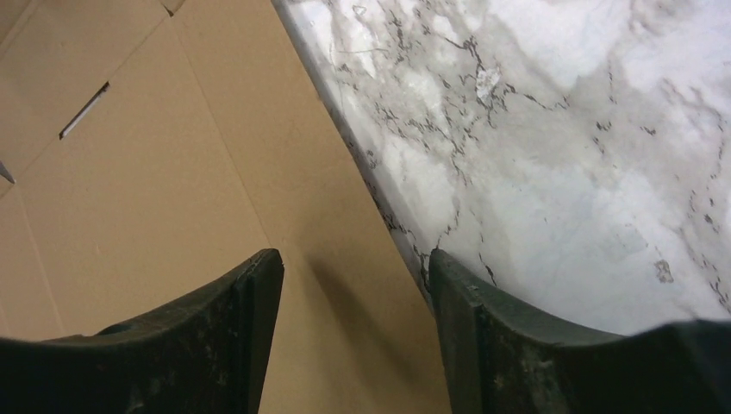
Prompt: Which way should I slide the crop box to centre the cardboard @ (199, 172), right or left? Answer in JSON.
Response: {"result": "left"}

Prompt: To hold on to the part of the cardboard @ (199, 172) with a single half-width crop, which side should I cut away, left or right? Answer in JSON.
Response: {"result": "right"}

Prompt: From the camera's view, which side of the gripper, right or left, is the same side the slit @ (100, 92) is on? Answer in JSON.
Response: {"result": "left"}

